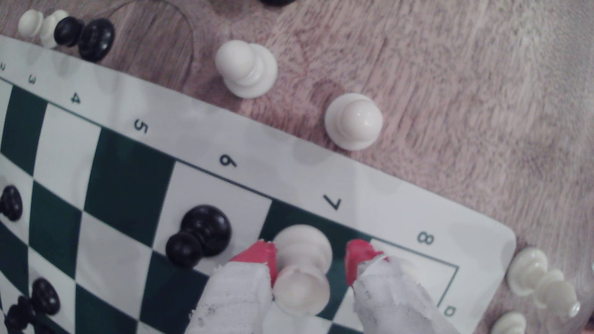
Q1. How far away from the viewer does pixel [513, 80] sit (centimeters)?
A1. About 12 centimeters from the camera.

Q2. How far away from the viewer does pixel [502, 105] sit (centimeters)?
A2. About 12 centimeters from the camera.

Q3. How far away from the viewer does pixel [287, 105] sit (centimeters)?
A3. About 13 centimeters from the camera.

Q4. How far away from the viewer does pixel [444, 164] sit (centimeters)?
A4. About 13 centimeters from the camera.

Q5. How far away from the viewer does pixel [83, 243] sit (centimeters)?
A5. About 13 centimeters from the camera.

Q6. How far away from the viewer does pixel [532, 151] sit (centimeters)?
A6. About 13 centimeters from the camera.

